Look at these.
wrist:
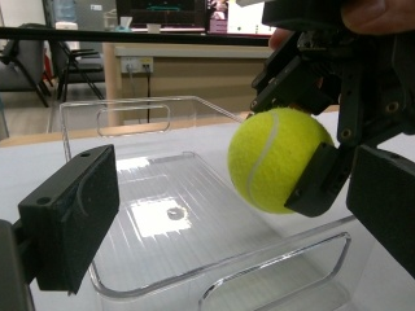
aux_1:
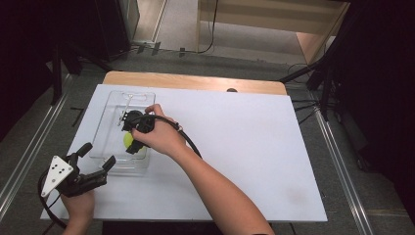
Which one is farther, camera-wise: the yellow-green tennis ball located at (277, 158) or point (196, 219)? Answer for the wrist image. point (196, 219)
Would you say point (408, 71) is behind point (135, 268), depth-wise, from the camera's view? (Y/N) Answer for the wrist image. N
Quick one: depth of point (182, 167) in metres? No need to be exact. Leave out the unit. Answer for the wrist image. 0.36
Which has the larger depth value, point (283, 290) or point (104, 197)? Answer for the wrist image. point (283, 290)
